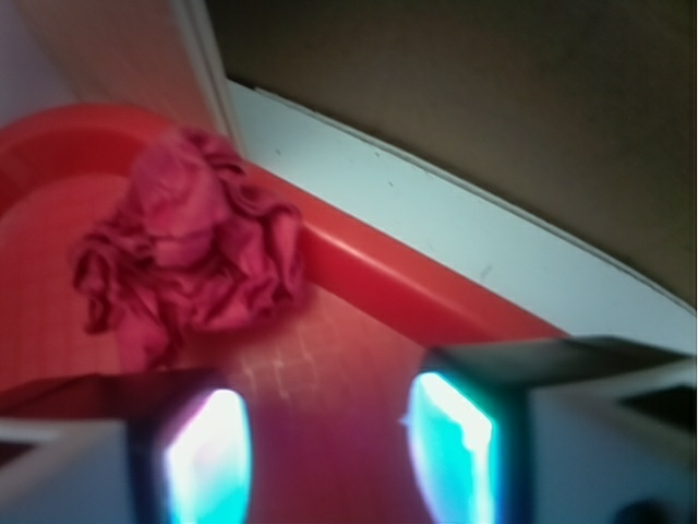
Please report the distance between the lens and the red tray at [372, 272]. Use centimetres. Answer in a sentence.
The red tray at [372, 272] is at a depth of 9.9 cm.
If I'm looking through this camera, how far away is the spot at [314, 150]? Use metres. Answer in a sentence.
Looking through the camera, the spot at [314, 150] is about 0.134 m away.
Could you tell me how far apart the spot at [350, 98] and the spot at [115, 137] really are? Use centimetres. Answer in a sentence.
The distance separating the spot at [350, 98] and the spot at [115, 137] is roughly 8.0 cm.
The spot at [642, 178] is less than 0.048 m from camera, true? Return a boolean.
False
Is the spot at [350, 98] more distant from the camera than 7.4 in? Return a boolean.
False
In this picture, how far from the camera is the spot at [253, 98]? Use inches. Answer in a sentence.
The distance between the lens and the spot at [253, 98] is 5.6 in.
